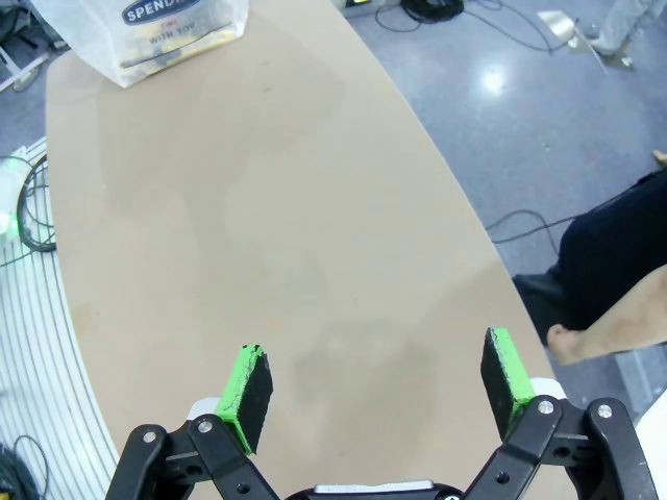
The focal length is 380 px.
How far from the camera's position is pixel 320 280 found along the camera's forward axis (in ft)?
1.603

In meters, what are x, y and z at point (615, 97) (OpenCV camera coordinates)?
(1.631, -0.931, 1.619)

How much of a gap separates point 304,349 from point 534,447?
40.4cm

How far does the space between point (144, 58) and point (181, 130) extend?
0.164 m

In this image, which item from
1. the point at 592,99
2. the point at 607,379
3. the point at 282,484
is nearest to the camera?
the point at 282,484

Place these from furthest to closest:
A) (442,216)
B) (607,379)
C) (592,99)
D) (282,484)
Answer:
(592,99)
(607,379)
(442,216)
(282,484)

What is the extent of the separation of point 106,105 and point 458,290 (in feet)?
2.138

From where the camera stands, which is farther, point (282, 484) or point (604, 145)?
point (604, 145)

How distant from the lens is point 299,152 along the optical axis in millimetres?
537

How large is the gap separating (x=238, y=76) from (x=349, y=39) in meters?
0.214

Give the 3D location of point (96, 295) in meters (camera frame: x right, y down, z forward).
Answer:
(-0.339, 0.054, 0.463)

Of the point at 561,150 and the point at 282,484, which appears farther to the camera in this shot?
the point at 561,150

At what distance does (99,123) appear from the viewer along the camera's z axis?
1.757ft

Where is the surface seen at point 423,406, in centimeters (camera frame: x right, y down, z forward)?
(11.5, 19.2, 45.2)

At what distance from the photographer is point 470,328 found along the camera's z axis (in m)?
0.482

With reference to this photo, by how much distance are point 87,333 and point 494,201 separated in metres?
1.424

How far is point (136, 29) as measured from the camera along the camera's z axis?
460 mm

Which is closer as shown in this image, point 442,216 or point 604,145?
point 442,216

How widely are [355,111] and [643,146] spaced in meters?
2.002

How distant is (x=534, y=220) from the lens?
55.35 inches

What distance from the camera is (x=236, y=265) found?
19.20 inches

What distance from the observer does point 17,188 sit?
2.046ft

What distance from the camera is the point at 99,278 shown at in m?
0.469
